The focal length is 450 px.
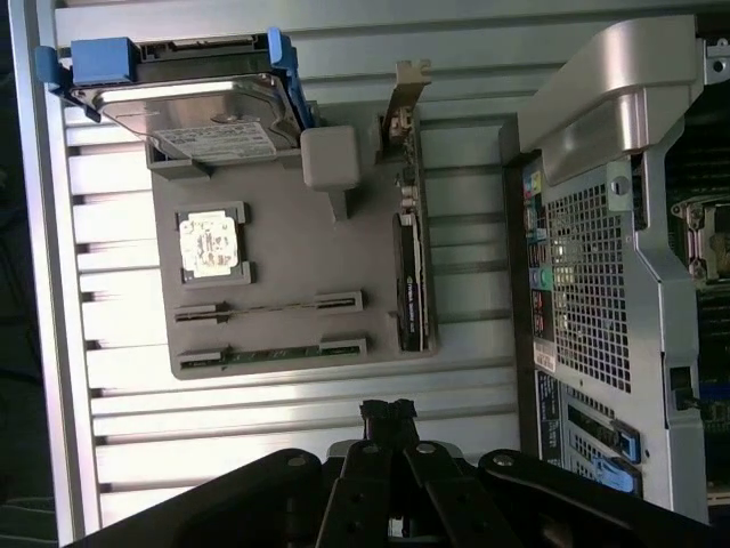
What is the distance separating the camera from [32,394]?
1.20 m

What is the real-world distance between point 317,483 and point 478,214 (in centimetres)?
30.7

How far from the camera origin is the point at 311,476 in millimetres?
96

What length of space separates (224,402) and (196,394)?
0.077 ft

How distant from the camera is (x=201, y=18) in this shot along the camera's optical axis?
14.37 inches

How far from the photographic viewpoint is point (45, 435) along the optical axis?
1205 mm

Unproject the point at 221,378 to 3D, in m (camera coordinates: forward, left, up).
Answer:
(0.367, 0.116, -0.081)

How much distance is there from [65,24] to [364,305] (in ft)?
1.09

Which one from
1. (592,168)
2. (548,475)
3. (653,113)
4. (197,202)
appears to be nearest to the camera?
(548,475)

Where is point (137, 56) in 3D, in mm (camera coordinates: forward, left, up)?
(211, 108, 106)

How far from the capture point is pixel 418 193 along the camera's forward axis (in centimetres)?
28.5

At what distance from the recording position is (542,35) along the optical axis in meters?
0.37

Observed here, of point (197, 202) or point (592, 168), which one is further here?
point (197, 202)

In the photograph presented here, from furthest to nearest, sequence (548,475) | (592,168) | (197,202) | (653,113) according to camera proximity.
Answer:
1. (197,202)
2. (592,168)
3. (653,113)
4. (548,475)

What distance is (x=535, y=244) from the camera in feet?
1.10

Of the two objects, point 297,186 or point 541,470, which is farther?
point 297,186

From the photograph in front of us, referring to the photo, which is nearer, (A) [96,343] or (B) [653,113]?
(B) [653,113]

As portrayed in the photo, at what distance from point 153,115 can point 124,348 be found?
0.687 feet

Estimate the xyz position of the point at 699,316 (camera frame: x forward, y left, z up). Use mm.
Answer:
(353, -267, -29)

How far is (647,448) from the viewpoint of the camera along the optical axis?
0.22 meters

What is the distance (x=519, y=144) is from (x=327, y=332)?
0.20m

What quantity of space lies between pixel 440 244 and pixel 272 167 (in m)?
0.15

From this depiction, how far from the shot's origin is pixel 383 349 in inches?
14.09
